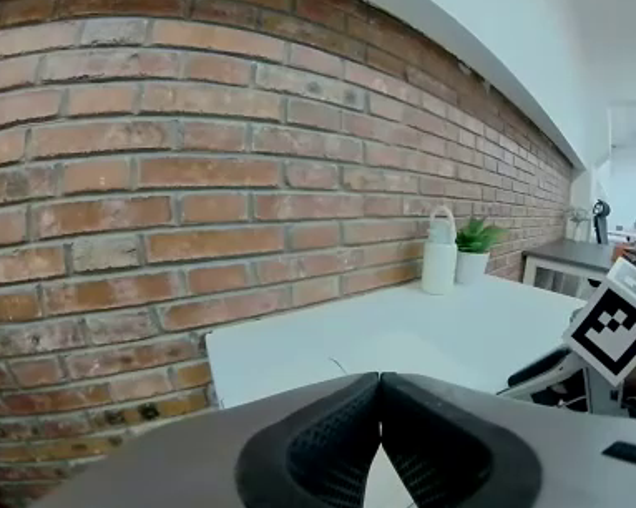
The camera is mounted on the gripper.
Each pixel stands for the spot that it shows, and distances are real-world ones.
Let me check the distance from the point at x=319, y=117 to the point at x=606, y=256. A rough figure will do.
about 1908 mm
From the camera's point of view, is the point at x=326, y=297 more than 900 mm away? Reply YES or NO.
NO
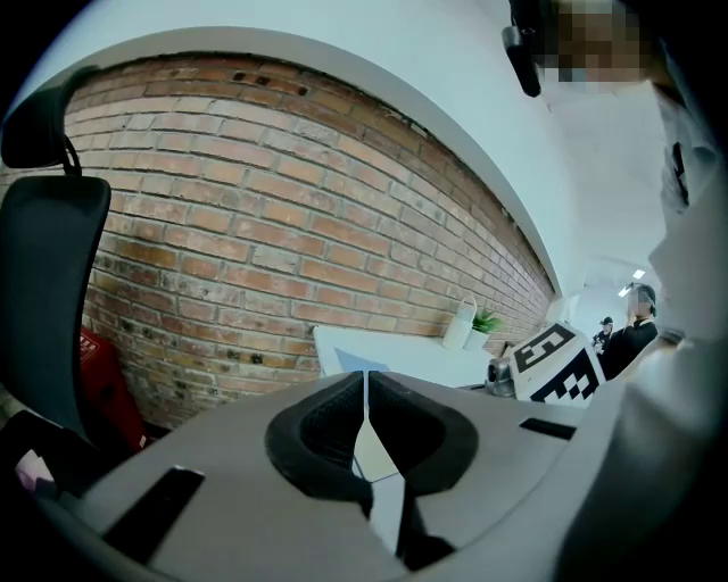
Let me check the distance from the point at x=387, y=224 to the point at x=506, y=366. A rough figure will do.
about 459 mm
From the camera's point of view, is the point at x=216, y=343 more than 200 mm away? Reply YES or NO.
YES
